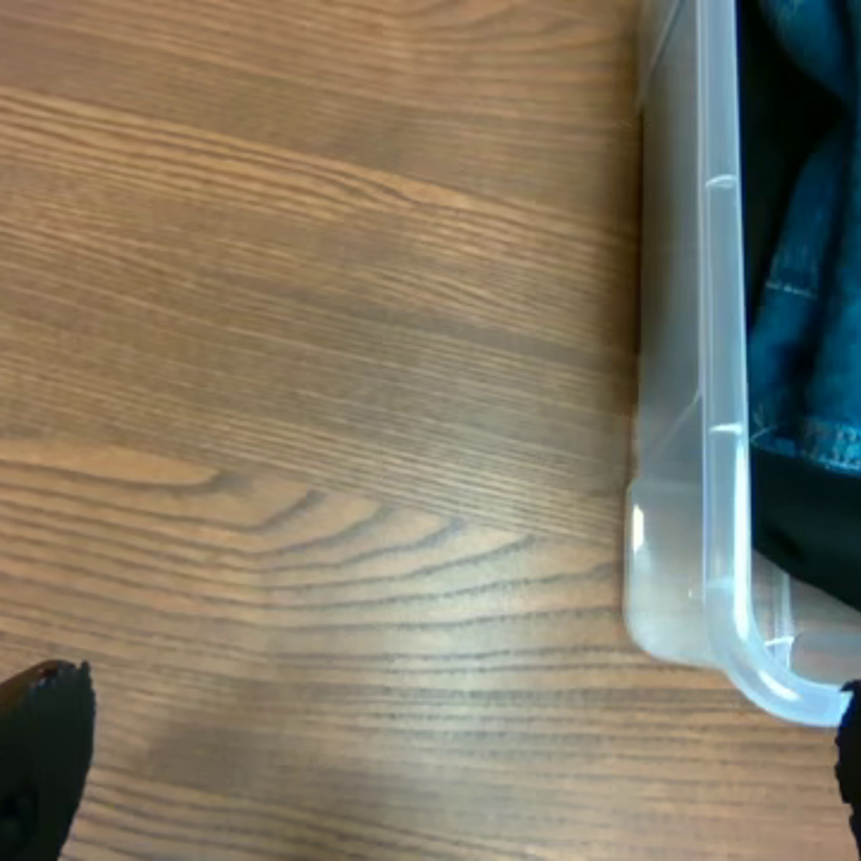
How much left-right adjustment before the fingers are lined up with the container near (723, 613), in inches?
2.9 in right
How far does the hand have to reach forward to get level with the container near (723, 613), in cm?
10.0 cm
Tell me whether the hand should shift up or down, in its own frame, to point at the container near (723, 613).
down
